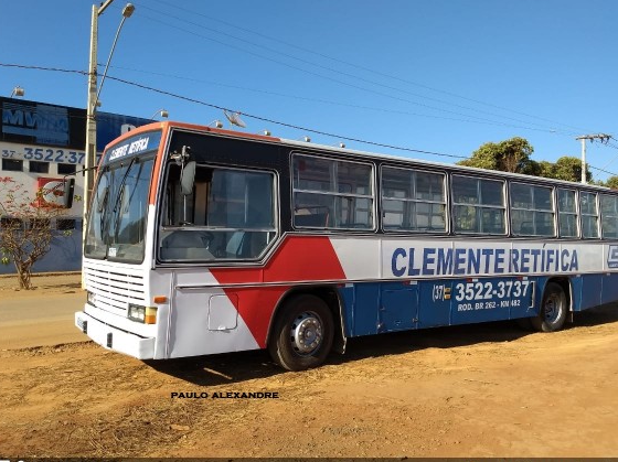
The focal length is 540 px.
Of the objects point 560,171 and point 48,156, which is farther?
point 560,171

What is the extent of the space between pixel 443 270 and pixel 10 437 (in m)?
6.35

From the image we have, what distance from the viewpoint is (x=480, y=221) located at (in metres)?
9.48

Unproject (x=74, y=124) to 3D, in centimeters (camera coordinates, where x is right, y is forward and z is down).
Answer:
(-1090, 2524, -498)

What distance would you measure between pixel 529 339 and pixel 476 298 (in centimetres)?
185

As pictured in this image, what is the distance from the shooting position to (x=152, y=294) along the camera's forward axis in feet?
18.9

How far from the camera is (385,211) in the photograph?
26.2ft

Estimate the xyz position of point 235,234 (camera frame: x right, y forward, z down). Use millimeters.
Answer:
(-876, 6453, 40)

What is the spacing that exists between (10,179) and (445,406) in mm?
21677

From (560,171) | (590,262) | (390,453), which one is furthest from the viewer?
(560,171)

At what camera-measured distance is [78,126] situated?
25.4 meters

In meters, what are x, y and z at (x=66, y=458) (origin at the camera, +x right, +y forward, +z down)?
(-1.89, 4.25, 1.78)

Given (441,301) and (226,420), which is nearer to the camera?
(226,420)

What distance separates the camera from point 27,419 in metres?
5.10

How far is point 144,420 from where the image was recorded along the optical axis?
5.11 m

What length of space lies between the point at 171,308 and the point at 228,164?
71.3 inches

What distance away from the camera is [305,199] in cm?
717

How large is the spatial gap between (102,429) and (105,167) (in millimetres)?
3723

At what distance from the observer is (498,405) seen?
5.63 meters

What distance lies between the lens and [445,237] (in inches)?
346

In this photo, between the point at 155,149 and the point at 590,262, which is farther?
the point at 590,262

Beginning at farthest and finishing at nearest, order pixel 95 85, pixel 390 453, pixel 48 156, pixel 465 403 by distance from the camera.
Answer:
pixel 48 156 > pixel 95 85 > pixel 465 403 > pixel 390 453

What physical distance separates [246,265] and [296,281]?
2.47 ft
